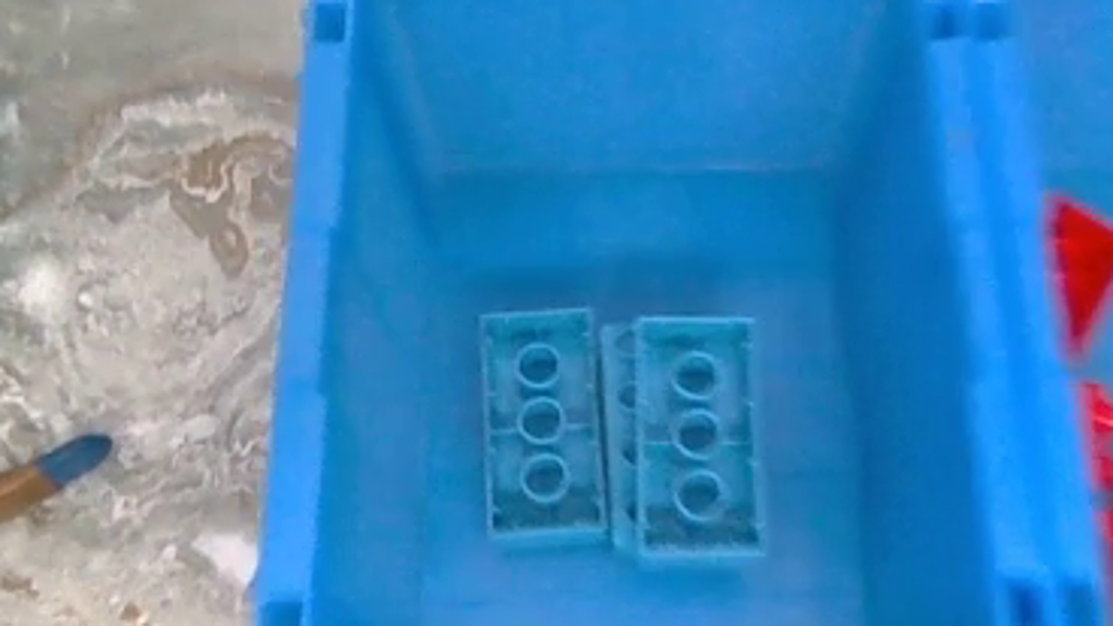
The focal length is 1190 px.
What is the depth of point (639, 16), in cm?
30.8
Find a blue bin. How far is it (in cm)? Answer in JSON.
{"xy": [618, 107], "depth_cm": 34.5}
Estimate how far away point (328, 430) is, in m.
0.238
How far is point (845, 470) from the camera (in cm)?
34.9
